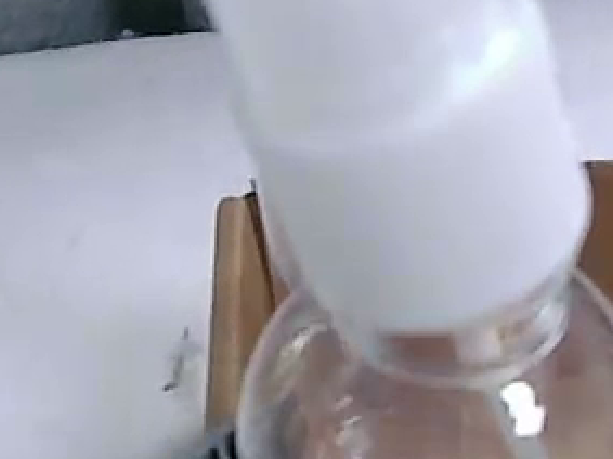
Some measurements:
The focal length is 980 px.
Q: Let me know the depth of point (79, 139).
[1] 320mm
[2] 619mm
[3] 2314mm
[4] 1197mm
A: 1
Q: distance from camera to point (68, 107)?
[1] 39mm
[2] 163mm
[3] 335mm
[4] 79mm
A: 3
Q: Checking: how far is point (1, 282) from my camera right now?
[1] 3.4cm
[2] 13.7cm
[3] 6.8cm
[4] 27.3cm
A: 4
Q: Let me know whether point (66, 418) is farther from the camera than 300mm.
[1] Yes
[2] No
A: 2
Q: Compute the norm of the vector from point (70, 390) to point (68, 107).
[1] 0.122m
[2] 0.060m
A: 1
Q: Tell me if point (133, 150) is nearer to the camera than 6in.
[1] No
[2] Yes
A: 1
